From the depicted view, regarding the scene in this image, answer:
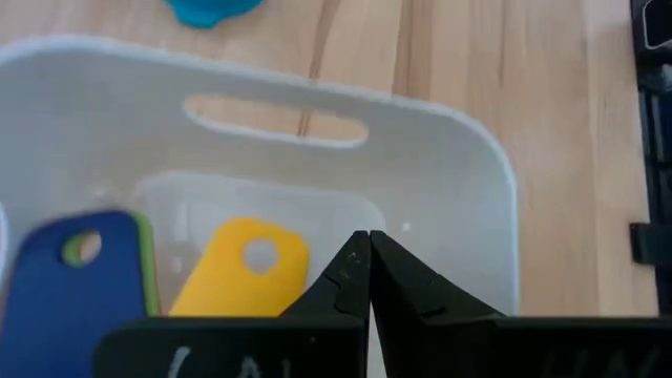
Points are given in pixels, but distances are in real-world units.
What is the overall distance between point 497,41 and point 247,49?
0.523 feet

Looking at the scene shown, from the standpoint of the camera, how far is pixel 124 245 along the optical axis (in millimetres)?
136

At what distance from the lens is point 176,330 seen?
0.112 feet

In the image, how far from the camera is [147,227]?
0.14 meters

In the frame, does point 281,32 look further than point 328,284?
Yes

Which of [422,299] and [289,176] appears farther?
[289,176]

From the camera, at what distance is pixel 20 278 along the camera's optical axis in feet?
0.40

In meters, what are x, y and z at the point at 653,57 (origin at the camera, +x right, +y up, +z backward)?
(0.222, 0.095, -0.238)

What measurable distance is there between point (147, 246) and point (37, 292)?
0.04 m

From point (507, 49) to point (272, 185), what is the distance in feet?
0.58

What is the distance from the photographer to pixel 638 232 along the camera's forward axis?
0.677ft

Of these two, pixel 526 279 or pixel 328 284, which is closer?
pixel 328 284

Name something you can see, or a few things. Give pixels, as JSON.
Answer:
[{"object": "yellow measuring cup", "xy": [240, 269]}]

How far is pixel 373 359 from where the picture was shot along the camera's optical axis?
0.515ft

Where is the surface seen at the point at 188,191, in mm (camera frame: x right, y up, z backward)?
(-69, 0, -155)

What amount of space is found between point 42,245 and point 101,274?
0.93 inches

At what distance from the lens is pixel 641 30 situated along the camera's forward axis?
0.25 m

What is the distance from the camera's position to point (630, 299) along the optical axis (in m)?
0.20
